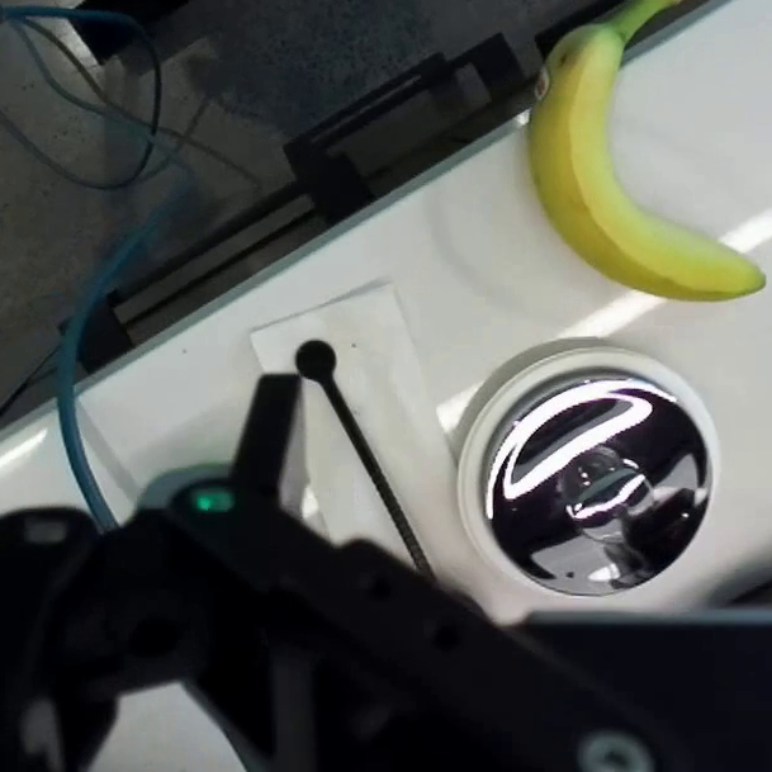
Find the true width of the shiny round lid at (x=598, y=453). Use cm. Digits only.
12.4
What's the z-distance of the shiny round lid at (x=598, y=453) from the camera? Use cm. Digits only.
50.4
